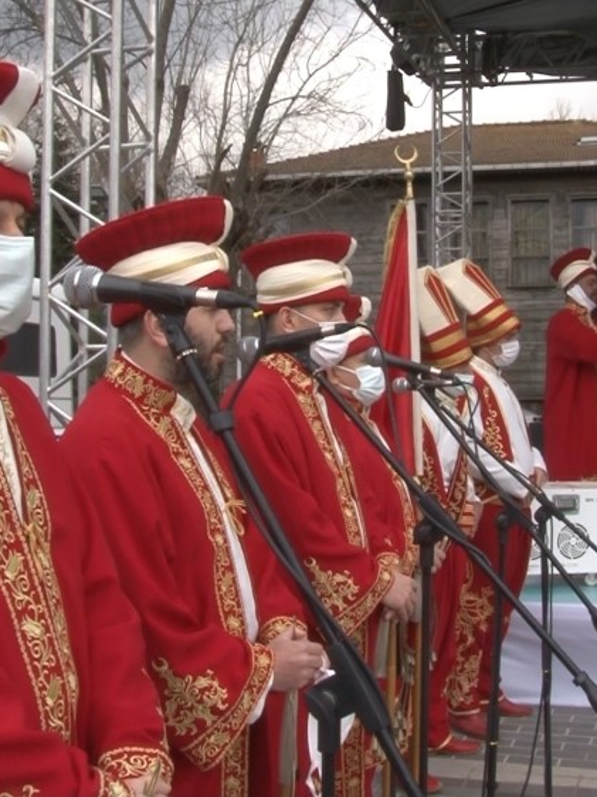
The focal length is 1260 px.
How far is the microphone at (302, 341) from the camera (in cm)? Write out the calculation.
Edges: (257, 346), (360, 325)
True size across the view: about 23.9 cm
Apparent size = sqrt((360 - 257)^2 + (346 - 325)^2) = 105 px
Distance from the camera = focal length * true size / apparent size = 1260 * 23.9 / 105 = 286.8 cm
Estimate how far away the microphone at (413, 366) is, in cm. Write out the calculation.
Edges: (367, 352), (446, 380)
True size across the view: about 25.7 cm
Apparent size = sqrt((446 - 367)^2 + (380 - 352)^2) = 84 px
Distance from the camera = focal length * true size / apparent size = 1260 * 25.7 / 84 = 385.5 cm
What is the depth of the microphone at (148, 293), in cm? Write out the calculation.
Edges: (62, 287), (249, 297)
True size across the view: about 36.5 cm
Apparent size = sqrt((249 - 62)^2 + (297 - 287)^2) = 187 px
Distance from the camera = focal length * true size / apparent size = 1260 * 36.5 / 187 = 245.9 cm
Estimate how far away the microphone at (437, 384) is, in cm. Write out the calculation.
Edges: (392, 383), (468, 387)
True size across the view: about 24.4 cm
Apparent size = sqrt((468 - 392)^2 + (387 - 383)^2) = 76 px
Distance from the camera = focal length * true size / apparent size = 1260 * 24.4 / 76 = 404.5 cm
